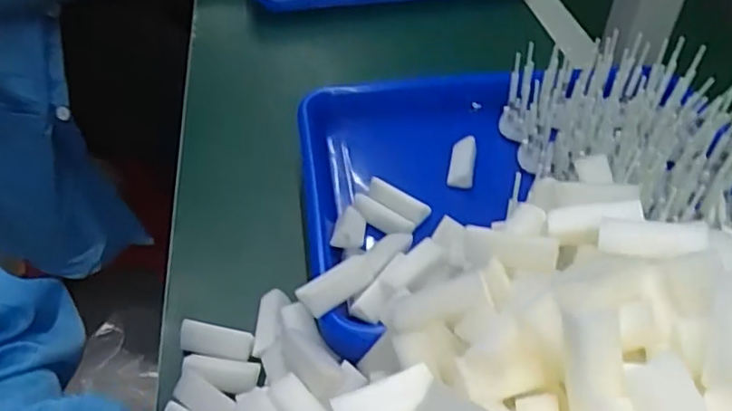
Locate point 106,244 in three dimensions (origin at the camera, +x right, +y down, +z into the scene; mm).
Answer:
(-444, 67, 1030)

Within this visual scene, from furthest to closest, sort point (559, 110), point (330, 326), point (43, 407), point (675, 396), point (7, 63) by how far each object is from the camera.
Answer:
point (7, 63)
point (559, 110)
point (330, 326)
point (43, 407)
point (675, 396)

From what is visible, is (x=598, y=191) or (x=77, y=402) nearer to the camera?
(x=77, y=402)

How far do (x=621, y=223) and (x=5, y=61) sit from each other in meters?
0.886

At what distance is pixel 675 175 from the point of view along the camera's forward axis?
44.8cm

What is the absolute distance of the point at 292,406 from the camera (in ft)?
1.028

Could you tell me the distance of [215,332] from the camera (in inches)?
15.19

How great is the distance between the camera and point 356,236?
38.8 cm

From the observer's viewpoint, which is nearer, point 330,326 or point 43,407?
point 43,407

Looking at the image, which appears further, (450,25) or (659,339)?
(450,25)

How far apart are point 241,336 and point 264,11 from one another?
46.7cm

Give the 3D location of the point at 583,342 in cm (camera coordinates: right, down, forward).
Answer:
(8.6, 5.4, 23.8)

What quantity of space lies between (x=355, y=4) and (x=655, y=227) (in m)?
0.537

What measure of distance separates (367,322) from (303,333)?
0.038 m

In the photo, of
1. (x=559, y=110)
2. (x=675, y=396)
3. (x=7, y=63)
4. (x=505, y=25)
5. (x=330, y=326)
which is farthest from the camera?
(x=7, y=63)

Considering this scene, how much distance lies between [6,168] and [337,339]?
84.8 cm

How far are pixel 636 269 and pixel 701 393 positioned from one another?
0.212ft

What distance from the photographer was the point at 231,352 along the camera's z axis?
1.260ft

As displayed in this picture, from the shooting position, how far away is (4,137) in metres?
0.934

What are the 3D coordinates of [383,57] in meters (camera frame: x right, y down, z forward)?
(0.021, -0.178, 0.726)

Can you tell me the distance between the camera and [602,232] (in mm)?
289

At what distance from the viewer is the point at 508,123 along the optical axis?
19.89 inches

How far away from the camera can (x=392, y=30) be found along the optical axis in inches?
28.12
